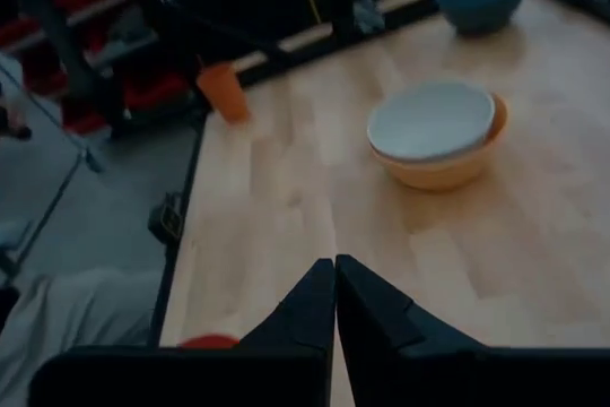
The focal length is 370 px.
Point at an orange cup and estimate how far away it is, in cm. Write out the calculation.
Pixel: (217, 80)
Edges: (210, 65), (235, 123)
Size in the image = √((235 − 210)² + (123 − 65)²) = 63 px
Real size ≈ 12.5 cm
Distance = focal length × real size / size in the image = 370 × 12.5 / 63 = 73.4 cm
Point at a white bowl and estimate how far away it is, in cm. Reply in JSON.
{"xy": [430, 123], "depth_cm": 47.6}
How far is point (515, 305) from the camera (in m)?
0.344
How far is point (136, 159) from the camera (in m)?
2.624
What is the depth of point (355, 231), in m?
0.475
